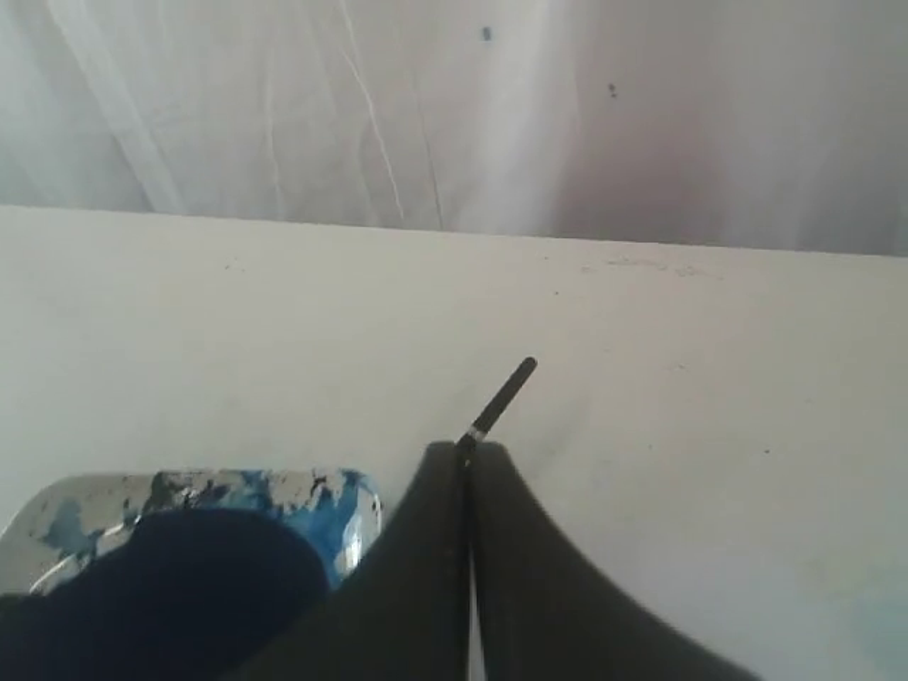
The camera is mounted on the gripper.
Hey, is the hand aimed at the brush handle at [510, 393] to within about 5 centimeters?
no
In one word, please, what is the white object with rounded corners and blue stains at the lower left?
Tray
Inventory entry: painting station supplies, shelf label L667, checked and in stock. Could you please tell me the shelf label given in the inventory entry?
The shelf label in the entry is L667.
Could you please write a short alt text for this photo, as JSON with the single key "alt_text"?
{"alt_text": "A robot gripper near a thin dark stick and a blue-stained white tray on a pale work surface"}
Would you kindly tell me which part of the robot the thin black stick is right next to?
The thin black stick is right next to the tips of the gripper's fingers.
